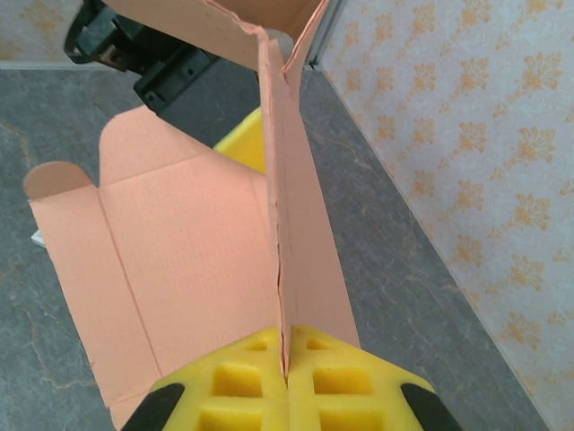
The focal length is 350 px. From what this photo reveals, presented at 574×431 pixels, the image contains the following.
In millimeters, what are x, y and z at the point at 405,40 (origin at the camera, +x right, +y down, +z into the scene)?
(211, -314, 637)

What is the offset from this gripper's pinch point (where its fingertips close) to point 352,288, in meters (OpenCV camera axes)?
(0.091, 0.079, 0.432)

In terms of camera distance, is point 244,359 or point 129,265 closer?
point 244,359

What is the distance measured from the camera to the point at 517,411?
0.502 meters

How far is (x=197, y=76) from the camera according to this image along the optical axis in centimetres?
17.9

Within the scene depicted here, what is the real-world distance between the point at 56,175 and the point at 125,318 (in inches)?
3.41

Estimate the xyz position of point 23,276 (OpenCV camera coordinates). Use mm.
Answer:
(-304, 72, 396)

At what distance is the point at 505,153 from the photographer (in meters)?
0.518

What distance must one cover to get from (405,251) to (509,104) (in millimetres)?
271

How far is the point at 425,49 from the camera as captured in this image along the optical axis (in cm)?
60.5

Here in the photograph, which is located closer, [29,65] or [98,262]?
[98,262]

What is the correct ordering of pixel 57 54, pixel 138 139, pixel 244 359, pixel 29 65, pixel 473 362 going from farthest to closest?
pixel 57 54
pixel 29 65
pixel 473 362
pixel 138 139
pixel 244 359

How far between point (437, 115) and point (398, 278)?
0.290 metres

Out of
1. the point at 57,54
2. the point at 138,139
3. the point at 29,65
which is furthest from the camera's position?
the point at 57,54

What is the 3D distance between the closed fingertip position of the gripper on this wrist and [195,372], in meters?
0.032

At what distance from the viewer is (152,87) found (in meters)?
0.187

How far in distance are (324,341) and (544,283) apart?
555 mm

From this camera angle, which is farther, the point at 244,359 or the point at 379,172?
the point at 379,172

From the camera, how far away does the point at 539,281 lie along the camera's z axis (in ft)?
1.657

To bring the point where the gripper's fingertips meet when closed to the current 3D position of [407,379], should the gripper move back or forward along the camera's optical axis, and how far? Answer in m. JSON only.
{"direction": "back", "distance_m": 0.028}

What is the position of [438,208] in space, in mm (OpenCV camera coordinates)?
(268, -7, 634)

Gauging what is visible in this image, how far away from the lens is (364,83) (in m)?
0.743

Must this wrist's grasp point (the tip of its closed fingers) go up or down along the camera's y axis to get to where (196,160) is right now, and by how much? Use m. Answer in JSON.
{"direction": "up", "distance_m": 0.064}

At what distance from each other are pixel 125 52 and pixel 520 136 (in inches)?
20.65

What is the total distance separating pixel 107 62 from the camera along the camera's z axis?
0.166 meters

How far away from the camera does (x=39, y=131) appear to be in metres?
0.502
